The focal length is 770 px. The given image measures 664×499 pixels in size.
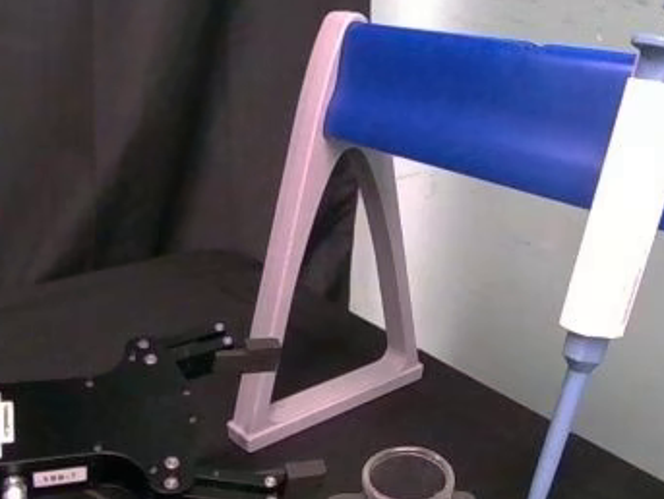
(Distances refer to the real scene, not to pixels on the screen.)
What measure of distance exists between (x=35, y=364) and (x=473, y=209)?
551 millimetres

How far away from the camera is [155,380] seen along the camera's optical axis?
34.8 centimetres

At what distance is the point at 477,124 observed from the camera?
1.259ft

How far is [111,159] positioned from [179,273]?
0.426ft

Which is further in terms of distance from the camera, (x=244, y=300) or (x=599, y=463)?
(x=244, y=300)

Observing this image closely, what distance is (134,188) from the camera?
0.77 metres

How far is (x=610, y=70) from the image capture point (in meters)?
0.33

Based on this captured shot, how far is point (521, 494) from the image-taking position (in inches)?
18.61

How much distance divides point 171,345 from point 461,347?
69.8 centimetres

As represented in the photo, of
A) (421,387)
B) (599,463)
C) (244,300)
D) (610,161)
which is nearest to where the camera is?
(610,161)

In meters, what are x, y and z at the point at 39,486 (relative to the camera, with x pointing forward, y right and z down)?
(0.309, -0.119, 0.097)

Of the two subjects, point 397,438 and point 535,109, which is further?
point 397,438

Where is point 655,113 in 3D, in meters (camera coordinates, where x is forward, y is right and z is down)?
(0.286, 0.122, -0.051)

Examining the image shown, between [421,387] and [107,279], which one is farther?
[107,279]

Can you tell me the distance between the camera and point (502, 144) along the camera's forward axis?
37.3cm

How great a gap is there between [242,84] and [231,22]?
0.213ft

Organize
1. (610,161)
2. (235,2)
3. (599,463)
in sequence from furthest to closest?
(235,2), (599,463), (610,161)

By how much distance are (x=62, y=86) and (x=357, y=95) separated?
384mm

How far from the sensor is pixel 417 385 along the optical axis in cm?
58.9

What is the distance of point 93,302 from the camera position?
705 mm

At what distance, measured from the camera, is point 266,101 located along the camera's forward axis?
83.9 cm

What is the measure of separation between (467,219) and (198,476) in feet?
2.26

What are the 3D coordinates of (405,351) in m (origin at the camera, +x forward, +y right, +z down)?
(0.591, 0.057, 0.079)
